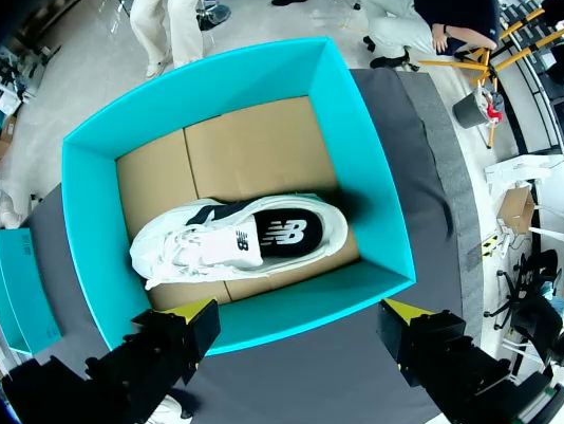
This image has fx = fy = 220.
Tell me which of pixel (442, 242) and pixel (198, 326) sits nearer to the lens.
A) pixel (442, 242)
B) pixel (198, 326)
B
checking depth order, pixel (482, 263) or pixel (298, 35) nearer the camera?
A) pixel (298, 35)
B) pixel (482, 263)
B
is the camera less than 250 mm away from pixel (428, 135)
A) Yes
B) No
B
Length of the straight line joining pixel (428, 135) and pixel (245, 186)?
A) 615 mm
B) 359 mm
B
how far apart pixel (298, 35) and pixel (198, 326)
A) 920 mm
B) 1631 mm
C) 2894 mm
B
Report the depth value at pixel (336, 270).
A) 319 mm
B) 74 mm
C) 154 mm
A
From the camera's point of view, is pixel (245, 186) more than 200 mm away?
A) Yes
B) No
A
